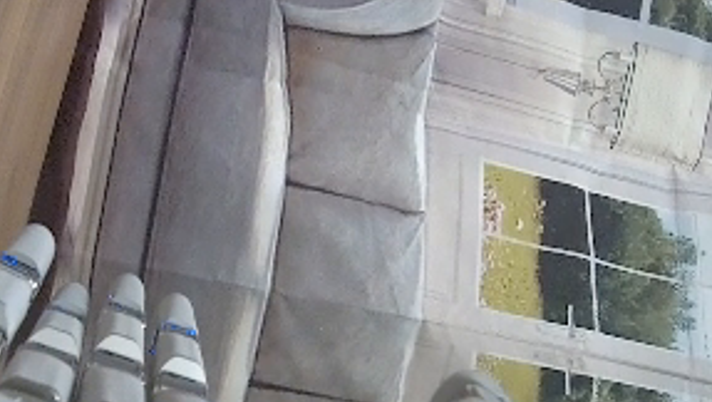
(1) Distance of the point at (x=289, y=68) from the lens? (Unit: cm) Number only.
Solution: 59.9
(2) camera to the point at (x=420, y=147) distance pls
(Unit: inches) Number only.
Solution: 24.8
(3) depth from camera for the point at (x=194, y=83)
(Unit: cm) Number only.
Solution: 55.2
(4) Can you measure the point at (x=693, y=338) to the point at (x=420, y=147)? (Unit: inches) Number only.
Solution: 13.6
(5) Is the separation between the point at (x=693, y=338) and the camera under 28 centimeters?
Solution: No
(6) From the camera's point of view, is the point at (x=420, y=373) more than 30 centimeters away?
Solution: Yes
